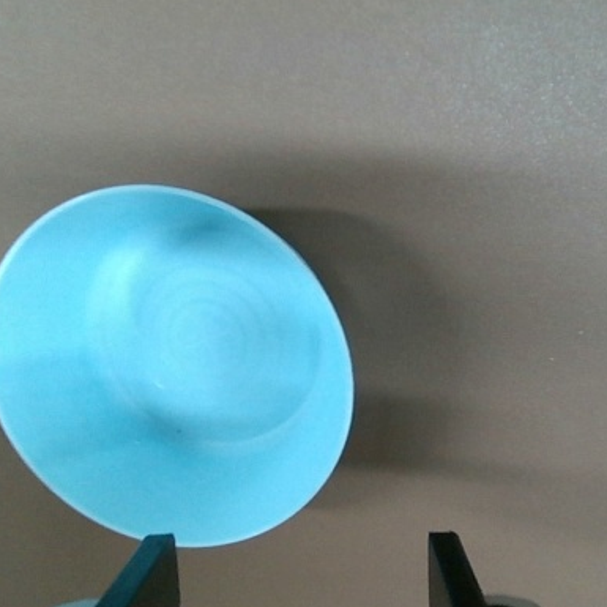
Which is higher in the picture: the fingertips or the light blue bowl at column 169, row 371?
the light blue bowl at column 169, row 371
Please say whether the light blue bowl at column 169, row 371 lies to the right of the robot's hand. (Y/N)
N
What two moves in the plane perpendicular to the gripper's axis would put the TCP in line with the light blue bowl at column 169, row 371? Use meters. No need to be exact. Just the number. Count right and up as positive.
-0.06, 0.04
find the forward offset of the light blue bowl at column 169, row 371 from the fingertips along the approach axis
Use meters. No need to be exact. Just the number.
0.09
